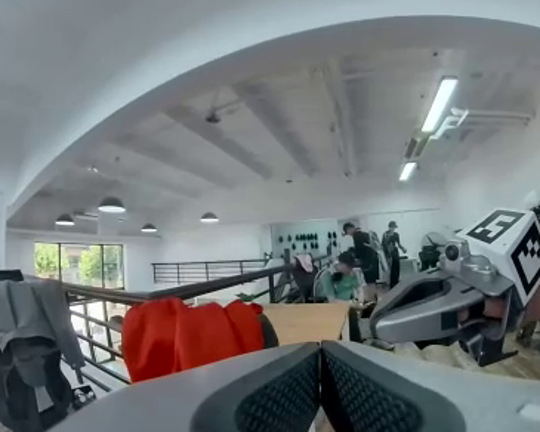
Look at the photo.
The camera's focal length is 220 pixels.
Distance, the surface at (339,278) to the surface at (305,330)? 1.31 m
Is the surface at (207,98) more in the foreground than the surface at (305,330)? True or false? false
For this image, is the surface at (339,278) less than 5 m away from the camera? True or false? true
what depth is the surface at (409,227) at 5.10 m
the surface at (397,335) further than 0.09 m from cam
True or false? true
In terms of distance from the camera, does the surface at (434,188) exceed the surface at (520,190)? True or false? true
